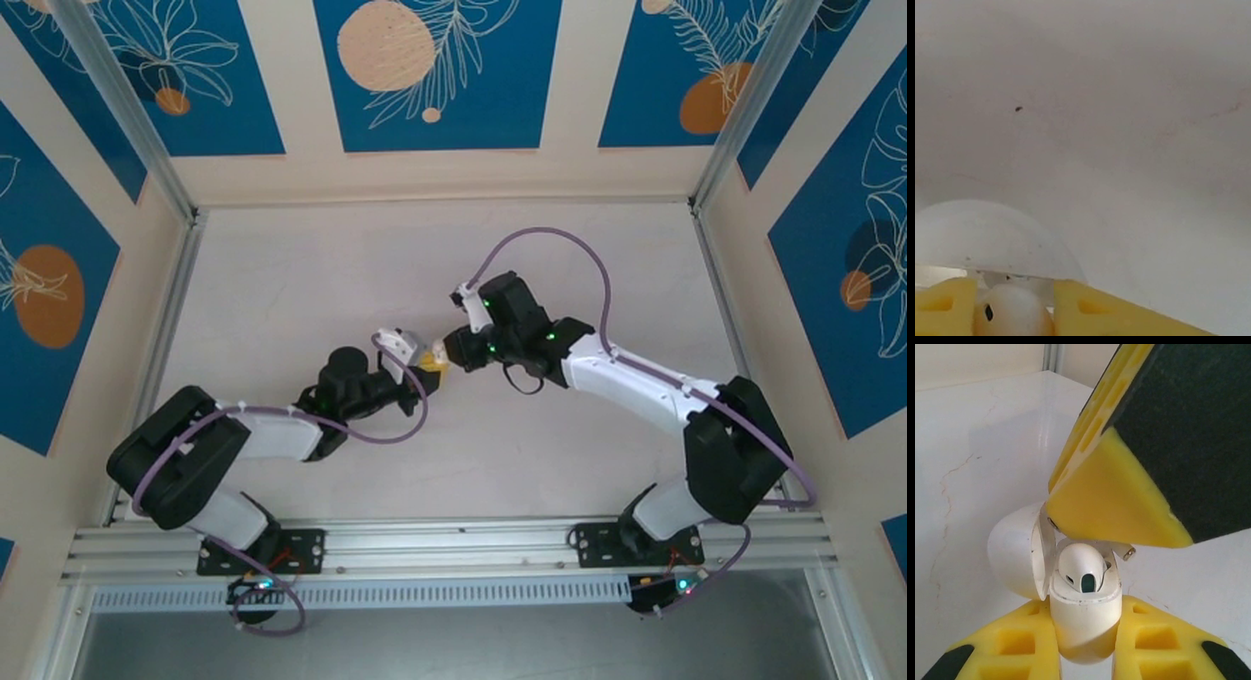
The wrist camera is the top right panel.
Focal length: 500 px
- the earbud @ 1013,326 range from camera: 3 in
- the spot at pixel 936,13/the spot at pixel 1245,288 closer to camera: The spot at pixel 1245,288
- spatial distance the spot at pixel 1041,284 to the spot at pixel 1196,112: 6 in
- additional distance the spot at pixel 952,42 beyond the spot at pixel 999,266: 7 in
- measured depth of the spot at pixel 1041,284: 4 in
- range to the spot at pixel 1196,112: 9 in
